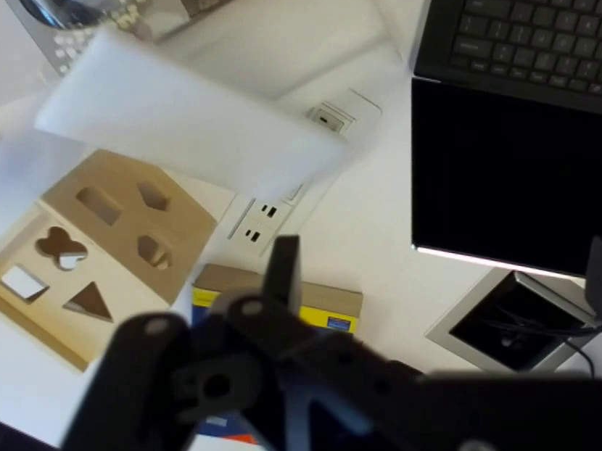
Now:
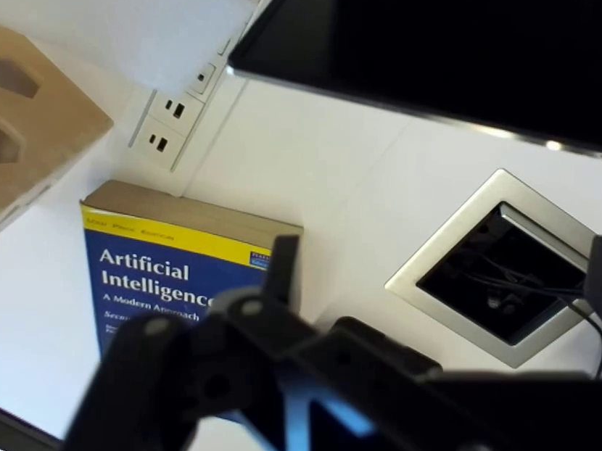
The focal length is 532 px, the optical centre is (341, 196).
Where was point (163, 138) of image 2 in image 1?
[257, 232]
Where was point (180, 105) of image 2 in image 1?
[274, 208]
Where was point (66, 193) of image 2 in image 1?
hidden
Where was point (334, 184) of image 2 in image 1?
[388, 261]
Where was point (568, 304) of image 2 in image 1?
[564, 341]
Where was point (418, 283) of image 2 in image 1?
[450, 331]
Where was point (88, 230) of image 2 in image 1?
[196, 306]
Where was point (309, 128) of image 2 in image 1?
[371, 223]
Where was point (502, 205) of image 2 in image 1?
[515, 272]
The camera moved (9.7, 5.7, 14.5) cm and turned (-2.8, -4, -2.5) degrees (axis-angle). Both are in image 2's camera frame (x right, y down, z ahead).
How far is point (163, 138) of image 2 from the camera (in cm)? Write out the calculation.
Match in image 1: (257, 232)
Lens distortion: small
Without the rotation = (257, 232) rotated by (2.8, 4, 2.5) degrees = (294, 203)
Shift in x = 294 - 163 = 131 px
Pixels from centre = 294 - 341 = -47 px
Depth = (focal length * move right - pixels from centre * move ahead) / shift = (532 * 9.7 - (-47) * 14.5) / 131 = (5160.4 - (-681.5)) / 131 = 5841.9 / 131 = 44.6 cm
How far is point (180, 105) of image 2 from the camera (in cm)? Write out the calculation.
Match in image 1: (274, 208)
Lens distortion: small
Without the rotation = (274, 208) rotated by (2.8, 4, 2.5) degrees = (312, 180)
Shift in x = 312 - 180 = 132 px
Pixels from centre = 312 - 341 = -29 px
Depth = (focal length * move right - pixels from centre * move ahead) / shift = (532 * 9.7 - (-29) * 14.5) / 132 = (5160.4 - (-420.5)) / 132 = 5580.9 / 132 = 42.3 cm
